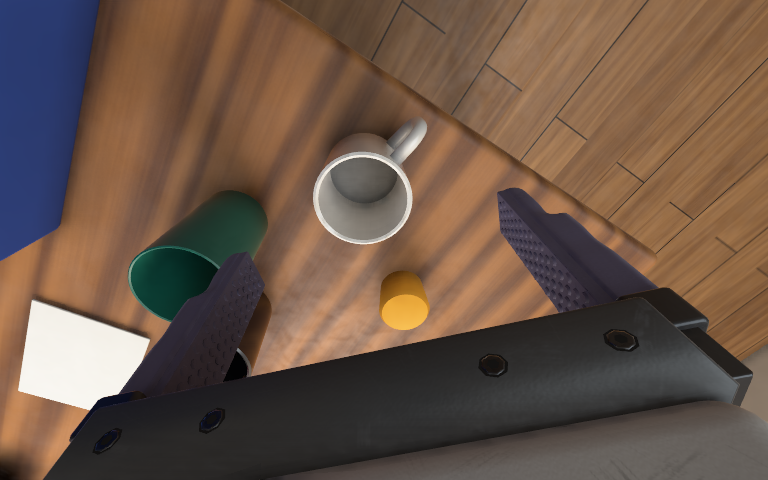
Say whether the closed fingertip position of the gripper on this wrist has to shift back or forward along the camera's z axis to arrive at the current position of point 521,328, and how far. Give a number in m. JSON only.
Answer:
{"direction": "back", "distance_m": 0.091}

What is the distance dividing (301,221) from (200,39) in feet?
0.586

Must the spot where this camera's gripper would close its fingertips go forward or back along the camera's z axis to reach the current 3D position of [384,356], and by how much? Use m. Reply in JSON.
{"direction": "back", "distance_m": 0.089}

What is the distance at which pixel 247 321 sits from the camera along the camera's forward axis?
138 millimetres

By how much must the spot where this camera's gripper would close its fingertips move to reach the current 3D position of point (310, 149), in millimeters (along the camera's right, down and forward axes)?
(-66, -87, 174)

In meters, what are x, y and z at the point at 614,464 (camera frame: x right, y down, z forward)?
(0.027, 0.027, 0.041)

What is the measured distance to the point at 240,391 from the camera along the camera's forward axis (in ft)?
0.214

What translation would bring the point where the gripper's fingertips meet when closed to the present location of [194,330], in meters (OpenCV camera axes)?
(-0.056, 0.029, -0.043)

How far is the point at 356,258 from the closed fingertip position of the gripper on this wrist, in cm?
23.8

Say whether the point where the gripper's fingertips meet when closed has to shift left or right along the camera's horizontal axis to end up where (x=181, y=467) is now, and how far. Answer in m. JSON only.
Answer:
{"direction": "left", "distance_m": 0.028}

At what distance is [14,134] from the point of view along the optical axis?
24.6 cm

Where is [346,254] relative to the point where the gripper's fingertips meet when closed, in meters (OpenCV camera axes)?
(-0.038, 0.016, 0.232)

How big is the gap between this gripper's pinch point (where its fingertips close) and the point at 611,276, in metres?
0.092

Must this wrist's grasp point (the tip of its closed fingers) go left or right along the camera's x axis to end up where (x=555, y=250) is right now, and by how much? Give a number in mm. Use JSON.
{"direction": "right", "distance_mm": 55}

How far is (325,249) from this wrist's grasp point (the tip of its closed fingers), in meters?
0.236

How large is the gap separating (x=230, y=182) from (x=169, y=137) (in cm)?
6.4

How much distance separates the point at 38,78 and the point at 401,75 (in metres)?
0.864

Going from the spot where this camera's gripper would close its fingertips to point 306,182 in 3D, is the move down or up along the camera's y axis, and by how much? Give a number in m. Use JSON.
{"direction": "up", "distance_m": 0.058}

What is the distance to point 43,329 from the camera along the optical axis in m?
0.413

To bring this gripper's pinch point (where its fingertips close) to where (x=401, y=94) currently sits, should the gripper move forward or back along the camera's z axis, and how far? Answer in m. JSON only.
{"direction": "forward", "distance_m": 0.154}
